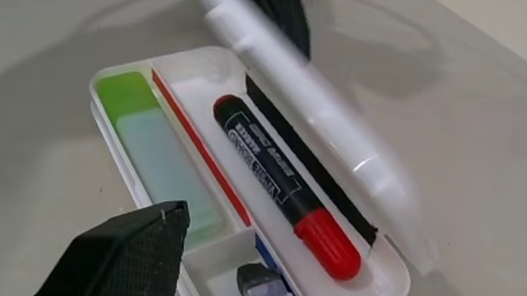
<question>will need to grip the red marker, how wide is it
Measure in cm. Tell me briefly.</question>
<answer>roughly 1.8 cm</answer>
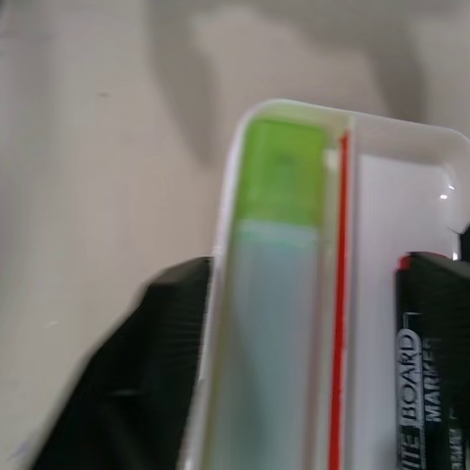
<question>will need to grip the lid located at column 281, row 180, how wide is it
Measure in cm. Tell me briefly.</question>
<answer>roughly 2.9 cm</answer>
